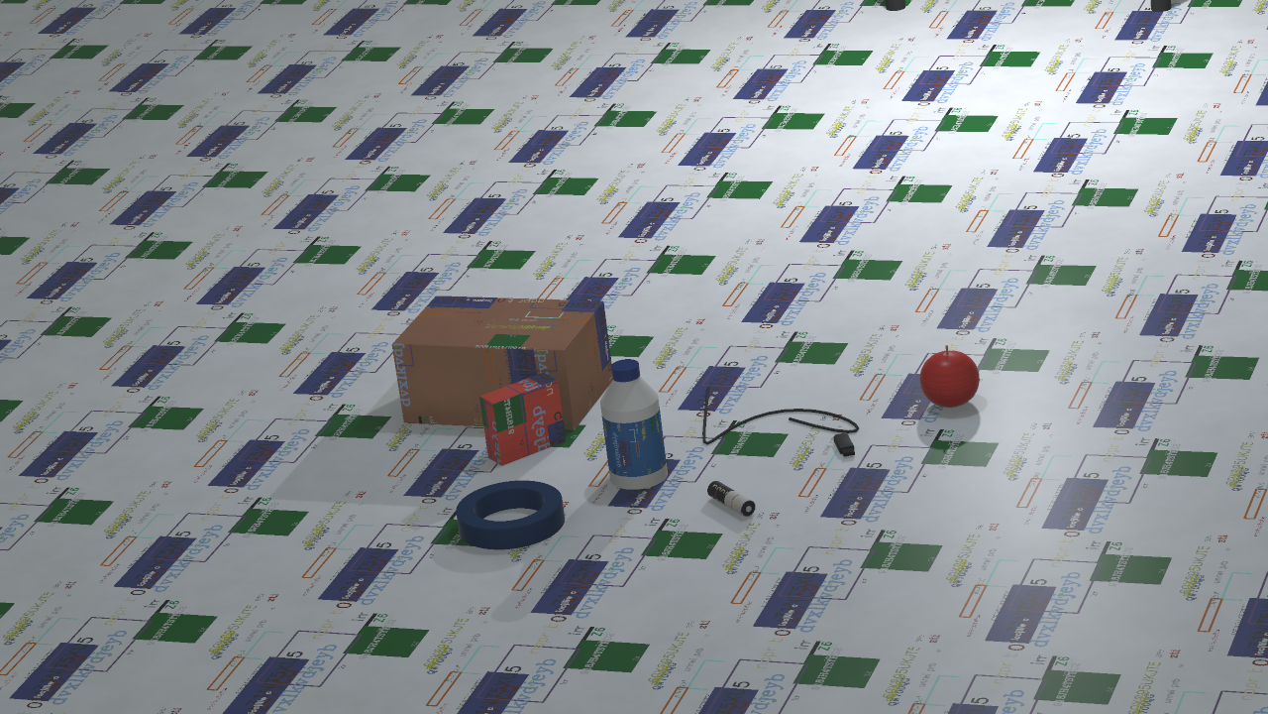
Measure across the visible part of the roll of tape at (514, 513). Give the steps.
True size: about 11.2 cm
Edge pixels: (457, 523), (563, 506)
Apparent size = sqrt((563 - 457)^2 + (523 - 506)^2) = 107 px
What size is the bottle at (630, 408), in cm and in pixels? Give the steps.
True size: about 14.1 cm
Edge pixels: (624, 359), (640, 488)
Apparent size = sqrt((640 - 624)^2 + (488 - 359)^2) = 130 px
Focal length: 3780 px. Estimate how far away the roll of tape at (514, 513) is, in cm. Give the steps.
Distance = focal length * true size / apparent size = 3780 * 11.2 / 107 = 395.7 cm
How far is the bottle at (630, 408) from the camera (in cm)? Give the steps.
Distance = focal length * true size / apparent size = 3780 * 14.1 / 130 = 410.0 cm
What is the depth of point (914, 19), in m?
5.289
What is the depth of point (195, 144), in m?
5.164
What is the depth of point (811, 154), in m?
4.865
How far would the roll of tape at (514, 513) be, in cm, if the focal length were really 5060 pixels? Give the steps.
Distance = focal length * true size / apparent size = 5060 * 11.2 / 107 = 529.6 cm
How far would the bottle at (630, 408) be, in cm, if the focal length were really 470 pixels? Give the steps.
Distance = focal length * true size / apparent size = 470 * 14.1 / 130 = 51.0 cm
